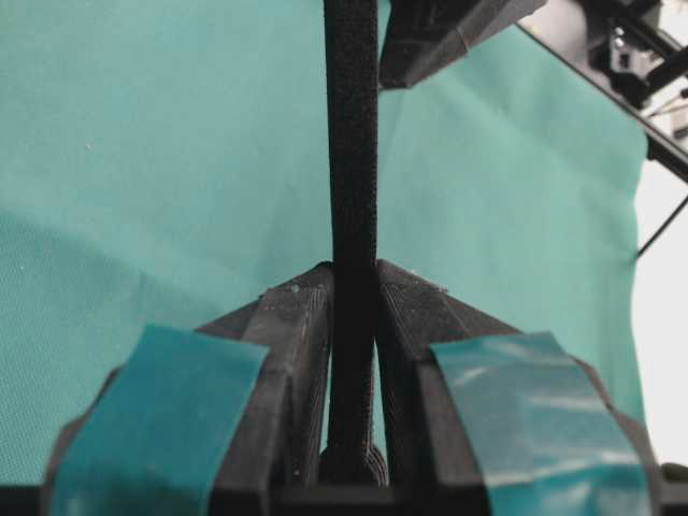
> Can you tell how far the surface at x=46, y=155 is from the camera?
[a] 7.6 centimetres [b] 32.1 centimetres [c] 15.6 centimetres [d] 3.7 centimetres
[b]
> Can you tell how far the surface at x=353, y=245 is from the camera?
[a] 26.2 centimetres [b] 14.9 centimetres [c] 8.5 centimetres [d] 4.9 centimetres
[b]
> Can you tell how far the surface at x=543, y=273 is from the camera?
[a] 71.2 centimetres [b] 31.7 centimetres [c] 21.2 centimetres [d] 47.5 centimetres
[d]
